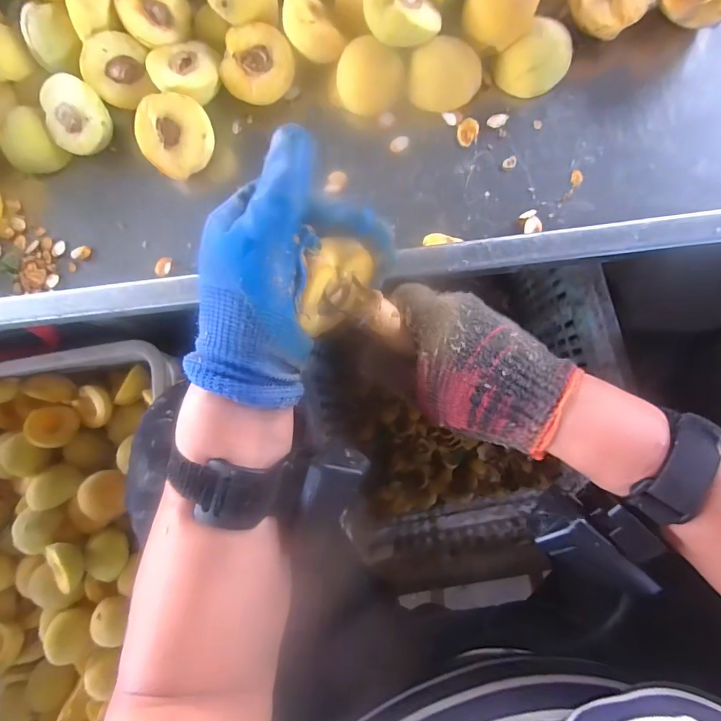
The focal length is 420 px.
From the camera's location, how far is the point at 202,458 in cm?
21.6

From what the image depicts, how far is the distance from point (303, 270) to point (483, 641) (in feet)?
0.98

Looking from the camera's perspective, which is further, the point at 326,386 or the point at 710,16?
the point at 326,386

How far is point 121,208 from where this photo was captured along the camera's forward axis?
1.266ft

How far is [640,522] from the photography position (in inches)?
8.47

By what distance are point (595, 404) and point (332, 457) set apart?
14.3 centimetres

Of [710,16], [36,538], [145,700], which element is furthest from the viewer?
[36,538]

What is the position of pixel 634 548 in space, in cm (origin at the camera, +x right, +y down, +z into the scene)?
(14.2, 9.7, 21.7)

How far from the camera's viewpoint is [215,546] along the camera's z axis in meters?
0.22

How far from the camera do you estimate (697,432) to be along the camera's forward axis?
0.678 feet

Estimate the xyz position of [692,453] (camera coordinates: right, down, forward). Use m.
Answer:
(0.163, 0.046, 0.206)

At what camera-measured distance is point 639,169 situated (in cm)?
33.3

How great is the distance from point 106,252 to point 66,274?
0.141 feet

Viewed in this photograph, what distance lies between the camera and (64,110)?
363 mm

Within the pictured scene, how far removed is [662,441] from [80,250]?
459 millimetres

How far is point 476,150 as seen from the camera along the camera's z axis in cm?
35.0

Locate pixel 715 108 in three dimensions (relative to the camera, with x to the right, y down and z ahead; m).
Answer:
(0.280, -0.199, 0.331)

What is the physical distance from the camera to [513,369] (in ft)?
0.73

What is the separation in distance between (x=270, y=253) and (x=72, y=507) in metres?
0.52

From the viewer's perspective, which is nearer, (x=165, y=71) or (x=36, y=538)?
(x=165, y=71)

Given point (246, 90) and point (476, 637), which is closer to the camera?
point (476, 637)

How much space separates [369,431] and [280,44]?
19.90 inches

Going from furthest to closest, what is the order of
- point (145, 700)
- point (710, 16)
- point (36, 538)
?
point (36, 538), point (710, 16), point (145, 700)
